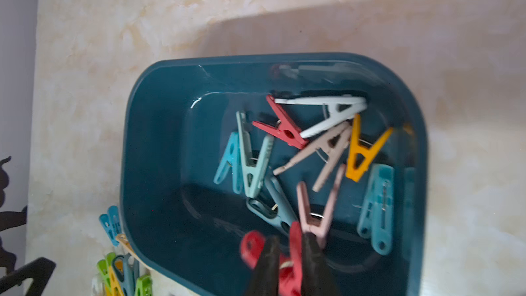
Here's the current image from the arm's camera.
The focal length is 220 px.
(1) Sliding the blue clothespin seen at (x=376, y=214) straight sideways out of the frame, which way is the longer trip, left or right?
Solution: Left
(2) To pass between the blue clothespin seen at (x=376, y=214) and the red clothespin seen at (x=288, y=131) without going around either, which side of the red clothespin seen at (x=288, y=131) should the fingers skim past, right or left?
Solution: Right
